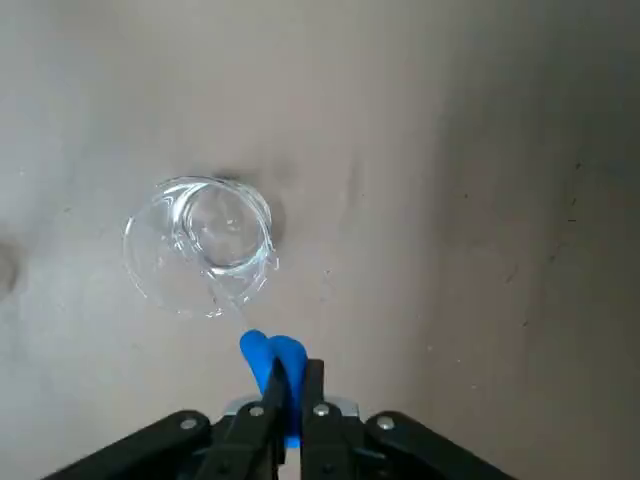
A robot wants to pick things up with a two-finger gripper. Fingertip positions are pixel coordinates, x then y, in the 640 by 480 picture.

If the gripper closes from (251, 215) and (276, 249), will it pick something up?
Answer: No

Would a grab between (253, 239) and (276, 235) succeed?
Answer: Yes

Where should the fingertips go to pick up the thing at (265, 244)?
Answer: [[248, 237], [280, 233]]

